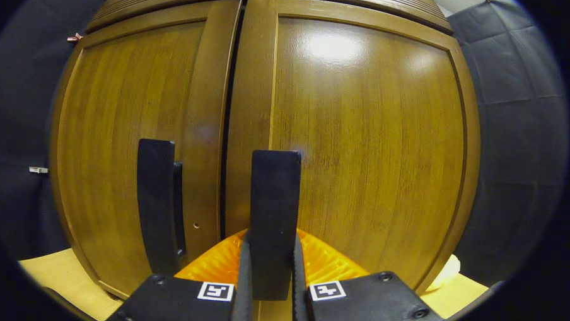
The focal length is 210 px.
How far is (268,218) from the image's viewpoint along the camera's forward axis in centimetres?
11.2

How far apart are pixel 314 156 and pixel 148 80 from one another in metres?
0.17

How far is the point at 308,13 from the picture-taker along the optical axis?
0.14 meters

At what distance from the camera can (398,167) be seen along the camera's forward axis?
0.507ft

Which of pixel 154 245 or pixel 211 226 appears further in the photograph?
pixel 211 226

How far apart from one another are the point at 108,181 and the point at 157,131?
8.6 cm

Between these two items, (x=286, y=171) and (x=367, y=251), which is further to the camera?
(x=367, y=251)

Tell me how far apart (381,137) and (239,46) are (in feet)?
0.48

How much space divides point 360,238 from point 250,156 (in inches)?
4.89

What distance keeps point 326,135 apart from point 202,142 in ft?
0.32

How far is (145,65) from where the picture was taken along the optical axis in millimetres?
138

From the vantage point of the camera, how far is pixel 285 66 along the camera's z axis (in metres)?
0.14

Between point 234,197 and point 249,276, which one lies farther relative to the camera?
point 234,197

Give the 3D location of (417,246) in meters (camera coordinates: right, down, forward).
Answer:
(0.139, 0.106, 0.161)

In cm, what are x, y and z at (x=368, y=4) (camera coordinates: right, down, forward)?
(10.0, -19.0, 14.5)

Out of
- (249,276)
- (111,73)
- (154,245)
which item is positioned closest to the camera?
(249,276)

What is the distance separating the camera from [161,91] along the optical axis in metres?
0.14

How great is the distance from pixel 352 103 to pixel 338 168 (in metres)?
0.06

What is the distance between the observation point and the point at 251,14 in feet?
0.45

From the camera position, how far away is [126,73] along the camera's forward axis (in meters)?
0.14

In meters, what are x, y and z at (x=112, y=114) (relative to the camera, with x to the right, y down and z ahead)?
(-0.167, -0.046, 0.138)

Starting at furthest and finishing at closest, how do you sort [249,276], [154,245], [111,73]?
[111,73], [154,245], [249,276]

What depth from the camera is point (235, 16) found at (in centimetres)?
14.0
